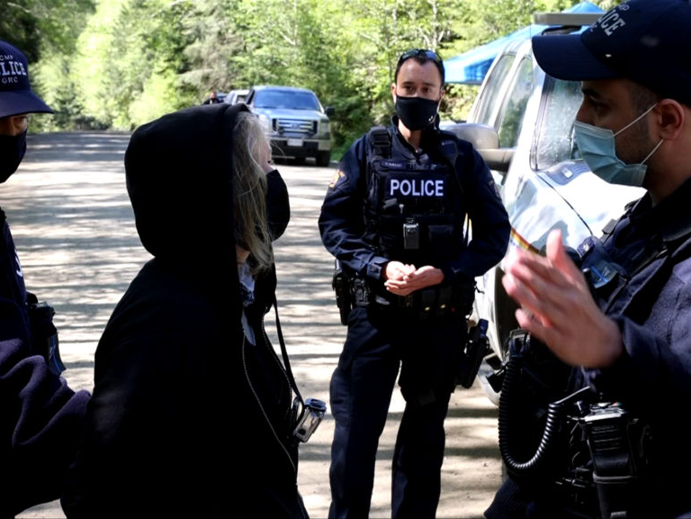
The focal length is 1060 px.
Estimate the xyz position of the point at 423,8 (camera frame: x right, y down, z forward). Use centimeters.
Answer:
(234, -754, 3216)

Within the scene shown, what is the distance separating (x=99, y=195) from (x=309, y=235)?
246 inches

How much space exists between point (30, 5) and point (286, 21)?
9.62 m

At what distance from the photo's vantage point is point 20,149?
3176 mm

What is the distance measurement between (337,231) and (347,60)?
104ft

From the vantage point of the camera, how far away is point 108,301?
9.84m

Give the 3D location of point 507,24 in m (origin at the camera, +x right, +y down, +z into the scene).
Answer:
(4.03, -5.86, 26.80)

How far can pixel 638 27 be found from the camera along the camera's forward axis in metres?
2.36

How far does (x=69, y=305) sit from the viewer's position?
966cm

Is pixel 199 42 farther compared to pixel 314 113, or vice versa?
pixel 199 42

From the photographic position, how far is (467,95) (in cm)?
2888

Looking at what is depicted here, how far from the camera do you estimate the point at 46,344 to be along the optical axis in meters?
2.99

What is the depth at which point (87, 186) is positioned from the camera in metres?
21.0

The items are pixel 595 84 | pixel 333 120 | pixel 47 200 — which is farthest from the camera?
pixel 333 120

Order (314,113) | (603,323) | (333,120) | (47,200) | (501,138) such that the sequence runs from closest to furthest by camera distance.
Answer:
(603,323) → (501,138) → (47,200) → (314,113) → (333,120)

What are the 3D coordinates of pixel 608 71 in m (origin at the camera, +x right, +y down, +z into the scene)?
(0.59, -0.42, 2.43)

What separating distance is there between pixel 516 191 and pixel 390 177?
1.24 m

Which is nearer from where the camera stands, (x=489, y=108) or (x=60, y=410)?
(x=60, y=410)

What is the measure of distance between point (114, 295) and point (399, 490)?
19.6 ft

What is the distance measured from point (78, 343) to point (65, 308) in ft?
4.75

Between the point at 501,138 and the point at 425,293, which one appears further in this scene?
the point at 501,138

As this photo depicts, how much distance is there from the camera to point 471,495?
548 cm

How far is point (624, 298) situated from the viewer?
2.33m
